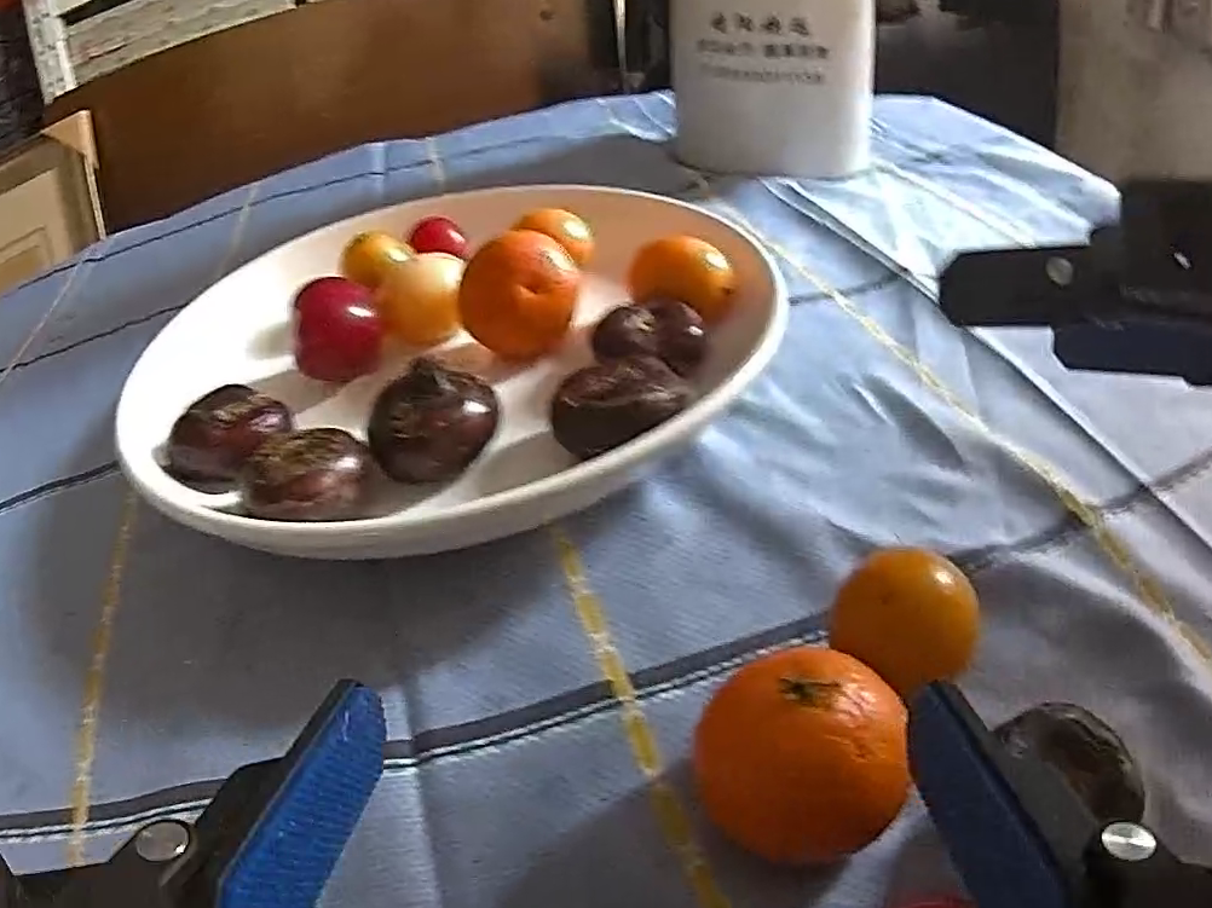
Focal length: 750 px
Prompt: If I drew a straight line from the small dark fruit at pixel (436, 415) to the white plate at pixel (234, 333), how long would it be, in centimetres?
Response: Approximately 15.6 centimetres.

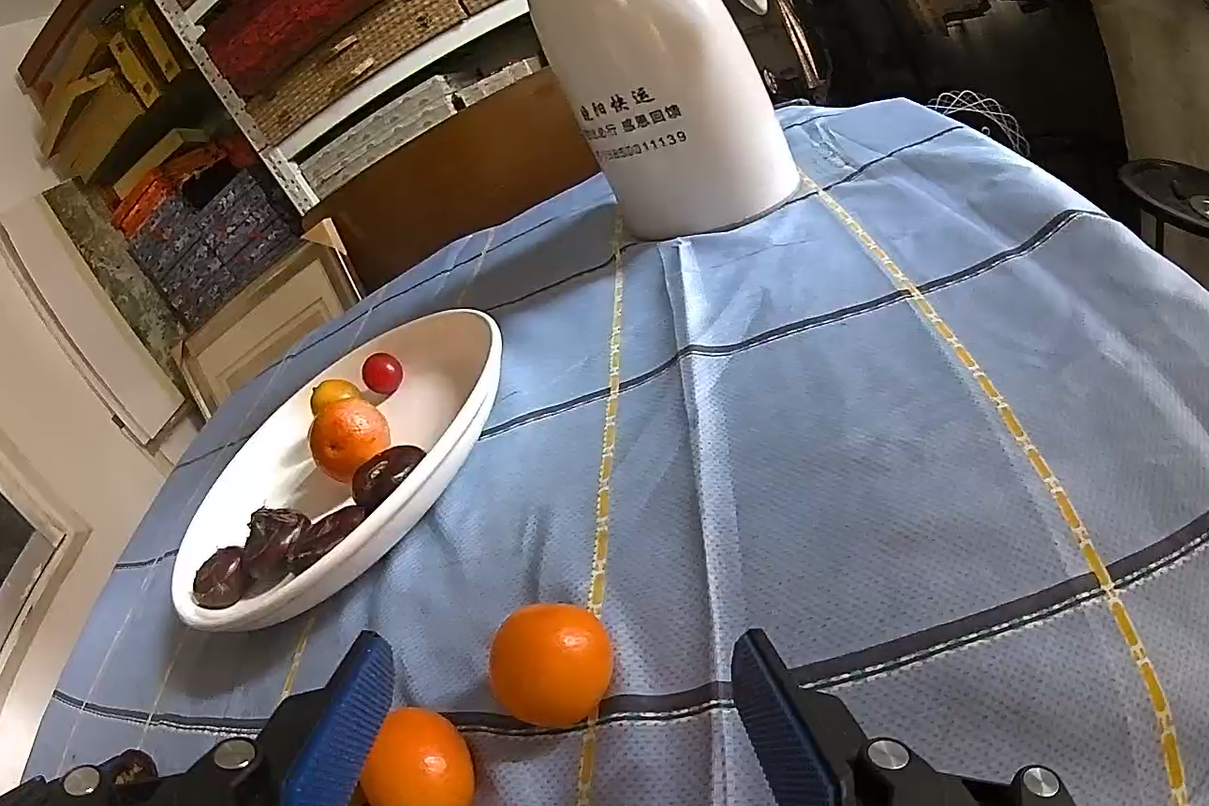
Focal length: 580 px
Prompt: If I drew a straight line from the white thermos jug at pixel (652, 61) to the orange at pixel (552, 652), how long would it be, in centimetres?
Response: Approximately 34.4 centimetres.

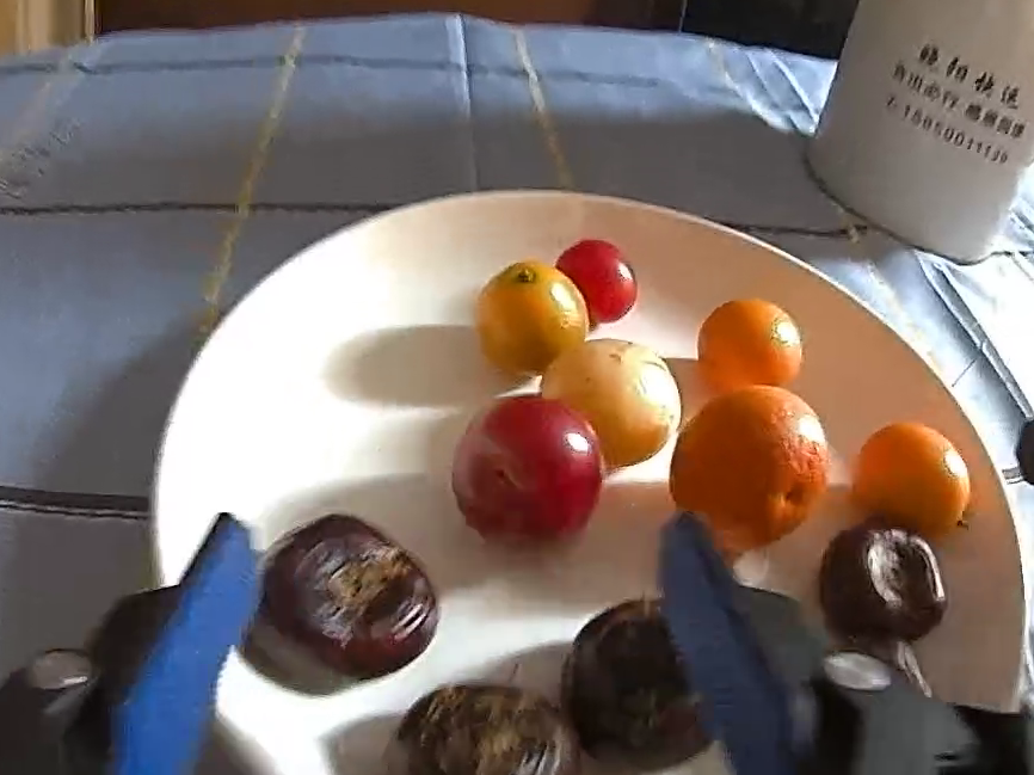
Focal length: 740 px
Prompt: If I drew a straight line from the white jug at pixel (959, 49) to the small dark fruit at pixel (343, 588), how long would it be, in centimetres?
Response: Approximately 37.5 centimetres.

